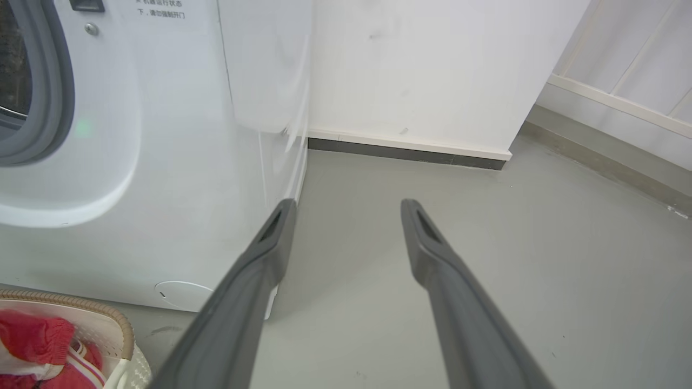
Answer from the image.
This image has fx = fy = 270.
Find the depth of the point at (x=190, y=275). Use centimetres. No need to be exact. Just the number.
37
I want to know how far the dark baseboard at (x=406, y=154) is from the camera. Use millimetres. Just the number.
911
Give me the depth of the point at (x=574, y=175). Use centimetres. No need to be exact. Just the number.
96
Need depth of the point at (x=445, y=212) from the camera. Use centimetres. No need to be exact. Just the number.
75
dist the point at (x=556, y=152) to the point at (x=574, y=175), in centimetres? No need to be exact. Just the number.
16
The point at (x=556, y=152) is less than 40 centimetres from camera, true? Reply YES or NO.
NO
